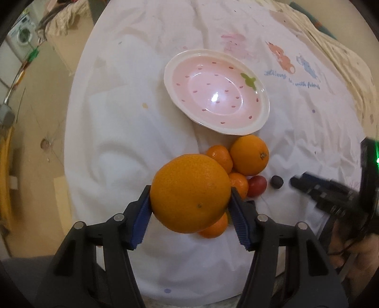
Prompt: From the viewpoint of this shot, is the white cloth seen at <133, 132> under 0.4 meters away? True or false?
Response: True.

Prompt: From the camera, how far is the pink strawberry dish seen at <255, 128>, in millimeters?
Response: ~213 millimeters.

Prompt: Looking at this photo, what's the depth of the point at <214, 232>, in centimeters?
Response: ~15.4 centimeters.

